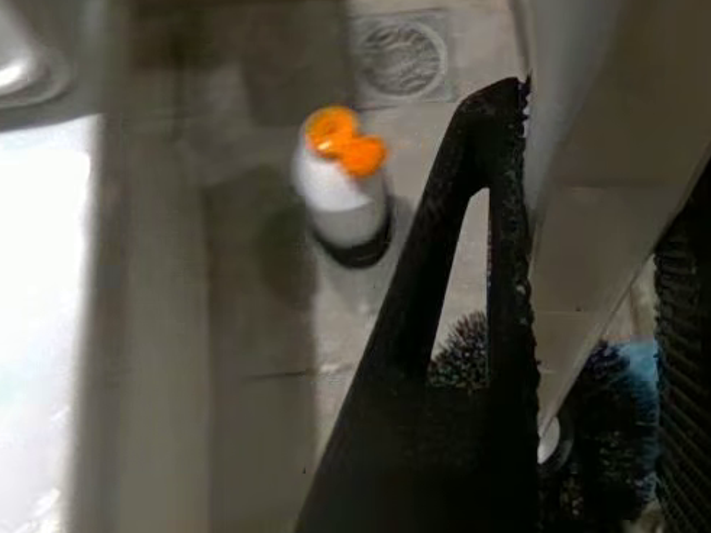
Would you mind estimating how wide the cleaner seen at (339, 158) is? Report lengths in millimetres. Approx. 57mm
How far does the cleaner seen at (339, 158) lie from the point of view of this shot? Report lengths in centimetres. Approx. 57.9cm
